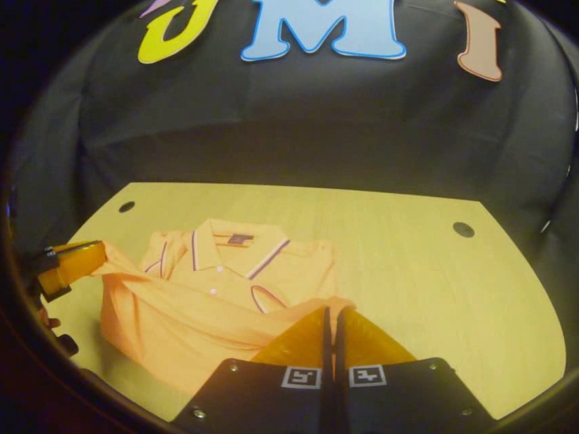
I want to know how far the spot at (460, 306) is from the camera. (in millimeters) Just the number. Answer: 217
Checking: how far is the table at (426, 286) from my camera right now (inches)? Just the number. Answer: 10.3
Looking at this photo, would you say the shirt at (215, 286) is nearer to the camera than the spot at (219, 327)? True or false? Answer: False.
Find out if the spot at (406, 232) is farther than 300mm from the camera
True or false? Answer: True.
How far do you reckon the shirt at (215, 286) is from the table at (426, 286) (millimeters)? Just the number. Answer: 313
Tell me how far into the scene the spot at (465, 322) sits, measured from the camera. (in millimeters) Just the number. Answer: 192
